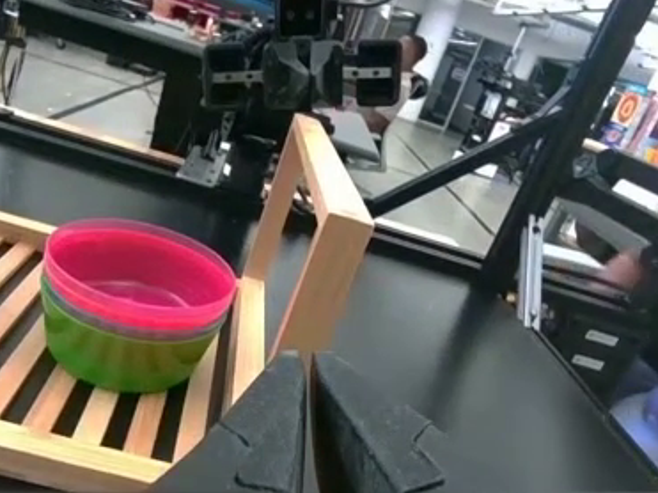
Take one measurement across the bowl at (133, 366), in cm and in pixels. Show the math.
True span: about 8.8 cm
Edges: (45, 333), (194, 367)
Span in the image = sqrt((194 - 45)^2 + (367 - 333)^2) = 153 px
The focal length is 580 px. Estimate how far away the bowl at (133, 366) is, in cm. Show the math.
Distance from the camera = focal length * true span / span in the image = 580 * 8.8 / 153 = 33.4 cm
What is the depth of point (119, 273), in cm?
39.5
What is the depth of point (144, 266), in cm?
39.6
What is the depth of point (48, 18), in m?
1.101
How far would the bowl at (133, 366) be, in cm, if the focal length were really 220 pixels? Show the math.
Distance from the camera = focal length * true span / span in the image = 220 * 8.8 / 153 = 12.7 cm
